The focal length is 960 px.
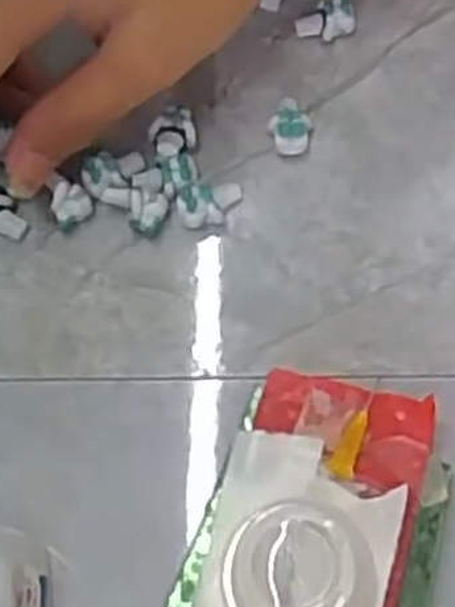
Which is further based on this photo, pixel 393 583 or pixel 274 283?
pixel 274 283

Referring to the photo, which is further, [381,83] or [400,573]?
[381,83]

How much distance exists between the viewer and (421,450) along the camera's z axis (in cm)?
26.0

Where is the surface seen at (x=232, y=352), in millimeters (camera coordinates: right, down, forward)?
(2, 14, 276)

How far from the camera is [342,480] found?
0.847 ft

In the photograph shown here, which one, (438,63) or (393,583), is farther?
(438,63)

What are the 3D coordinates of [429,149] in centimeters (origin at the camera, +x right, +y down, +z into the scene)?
(6.3, -4.8, 29.5)

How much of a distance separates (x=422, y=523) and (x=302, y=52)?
152mm

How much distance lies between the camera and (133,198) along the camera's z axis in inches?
11.11

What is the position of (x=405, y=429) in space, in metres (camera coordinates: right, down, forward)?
(0.048, 0.034, 0.262)

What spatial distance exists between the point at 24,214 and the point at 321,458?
115mm

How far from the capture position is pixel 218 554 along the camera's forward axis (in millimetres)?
256

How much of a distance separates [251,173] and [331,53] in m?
0.051

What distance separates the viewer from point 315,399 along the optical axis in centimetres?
26.6

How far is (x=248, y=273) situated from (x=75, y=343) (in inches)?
2.14

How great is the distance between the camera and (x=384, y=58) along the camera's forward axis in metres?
0.306

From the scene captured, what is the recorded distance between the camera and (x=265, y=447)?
0.261m

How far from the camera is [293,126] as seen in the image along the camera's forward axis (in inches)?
11.32

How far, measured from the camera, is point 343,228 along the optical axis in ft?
0.942

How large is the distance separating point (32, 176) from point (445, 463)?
0.140 metres

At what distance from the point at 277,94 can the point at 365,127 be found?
0.101 feet
